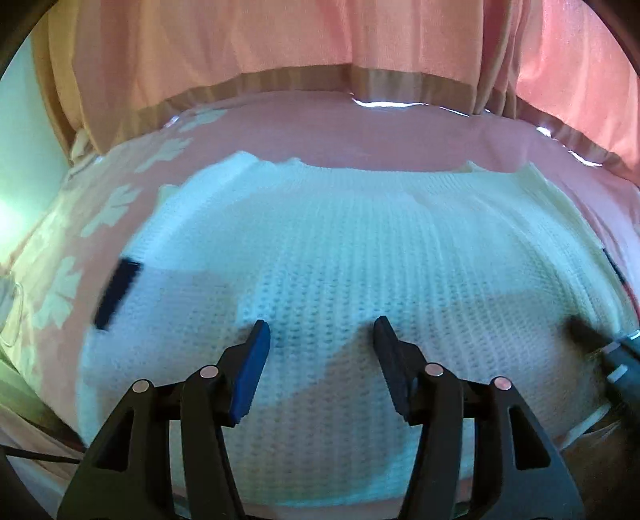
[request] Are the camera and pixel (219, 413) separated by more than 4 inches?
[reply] nope
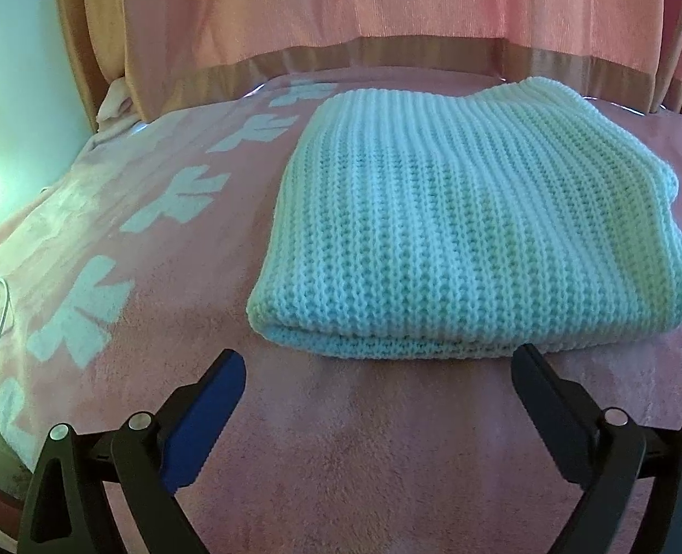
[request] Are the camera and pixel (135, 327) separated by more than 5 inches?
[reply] yep
